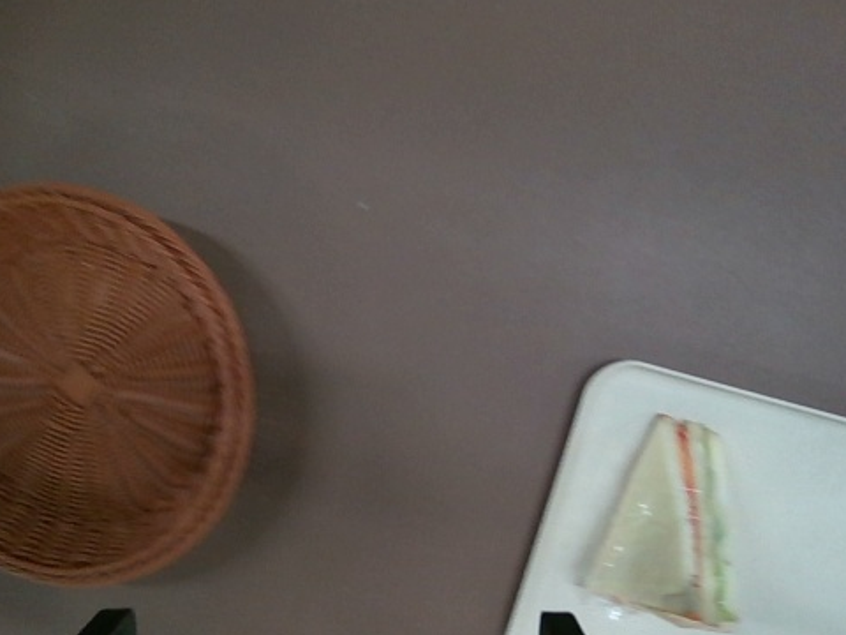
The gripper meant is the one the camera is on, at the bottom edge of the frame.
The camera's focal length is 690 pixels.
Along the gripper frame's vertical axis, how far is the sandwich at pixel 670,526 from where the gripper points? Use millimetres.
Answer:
98mm down.
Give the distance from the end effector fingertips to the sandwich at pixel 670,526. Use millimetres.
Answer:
411mm.
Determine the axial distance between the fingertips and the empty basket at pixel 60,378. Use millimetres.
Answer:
376mm.
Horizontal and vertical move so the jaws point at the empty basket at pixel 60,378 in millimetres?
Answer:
246mm to the left, 8mm up.
